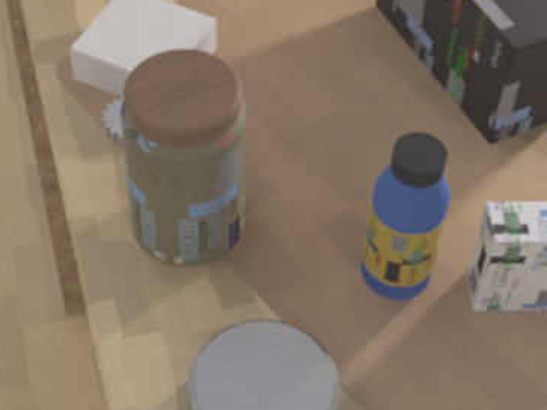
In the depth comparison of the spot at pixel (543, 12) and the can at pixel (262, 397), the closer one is the can at pixel (262, 397).
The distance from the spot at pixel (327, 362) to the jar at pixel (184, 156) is 14.1cm.
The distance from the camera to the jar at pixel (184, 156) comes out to 63.9cm.
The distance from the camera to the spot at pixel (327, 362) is 65.2cm.
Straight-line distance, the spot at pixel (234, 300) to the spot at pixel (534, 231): 18.5cm.
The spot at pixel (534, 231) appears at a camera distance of 66.6cm.
